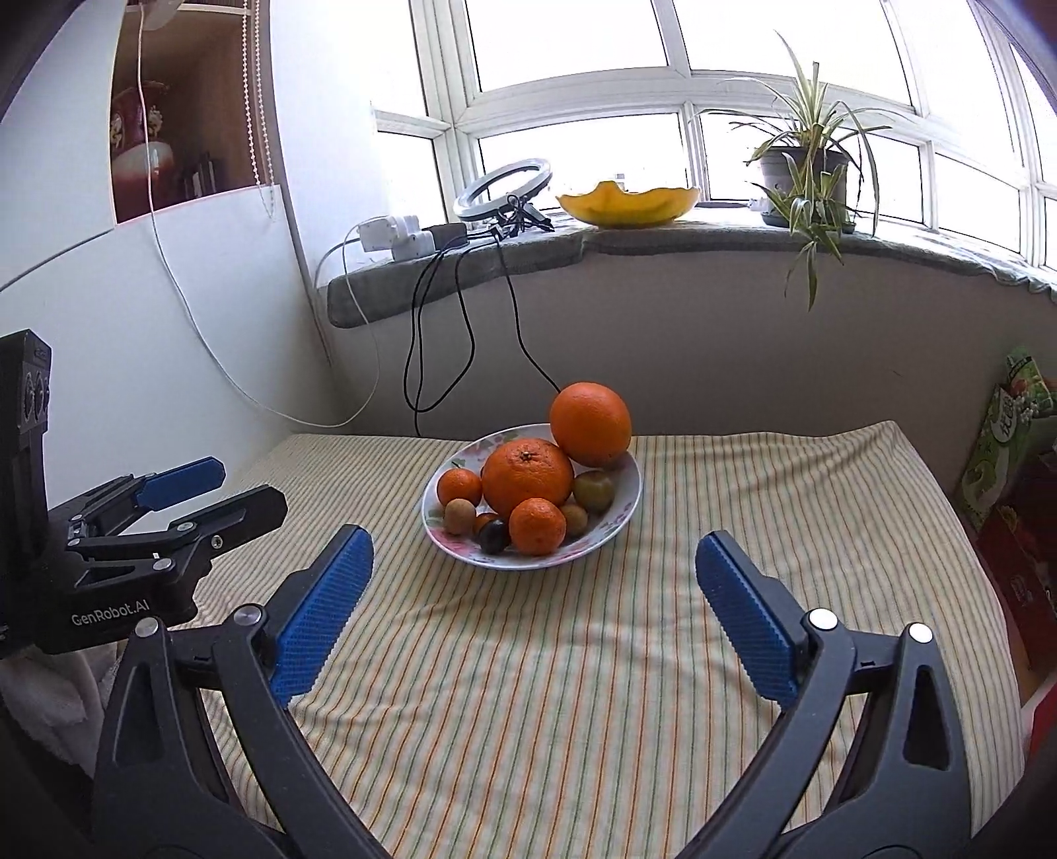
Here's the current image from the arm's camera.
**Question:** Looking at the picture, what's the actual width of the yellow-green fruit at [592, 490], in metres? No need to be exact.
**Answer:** 0.03 m

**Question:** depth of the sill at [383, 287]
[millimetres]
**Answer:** 554 mm

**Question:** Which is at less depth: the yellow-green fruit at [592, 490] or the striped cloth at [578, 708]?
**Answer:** the striped cloth

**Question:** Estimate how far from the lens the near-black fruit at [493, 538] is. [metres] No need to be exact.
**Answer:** 0.27 m

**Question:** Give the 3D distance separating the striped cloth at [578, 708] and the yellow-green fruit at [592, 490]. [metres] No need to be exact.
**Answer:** 0.16 m

